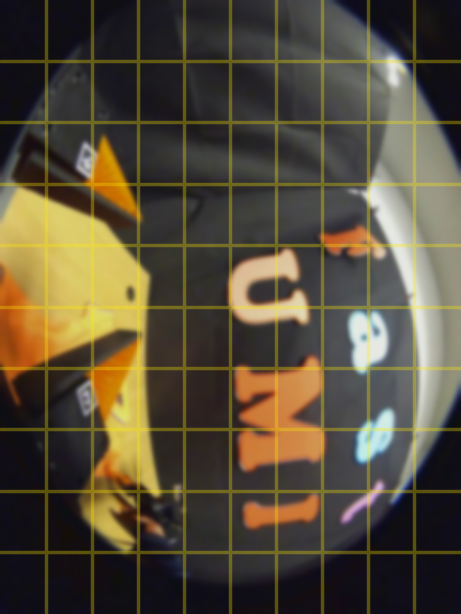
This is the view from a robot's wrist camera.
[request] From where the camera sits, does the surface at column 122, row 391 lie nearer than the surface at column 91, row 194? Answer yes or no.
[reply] No
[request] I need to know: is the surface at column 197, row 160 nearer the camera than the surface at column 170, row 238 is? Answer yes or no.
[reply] Yes
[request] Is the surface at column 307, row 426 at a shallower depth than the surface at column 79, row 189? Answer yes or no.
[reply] No
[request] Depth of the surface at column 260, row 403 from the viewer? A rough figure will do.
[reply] Approximately 0.63 m
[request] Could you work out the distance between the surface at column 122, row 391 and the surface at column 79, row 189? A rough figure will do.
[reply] Approximately 0.68 m
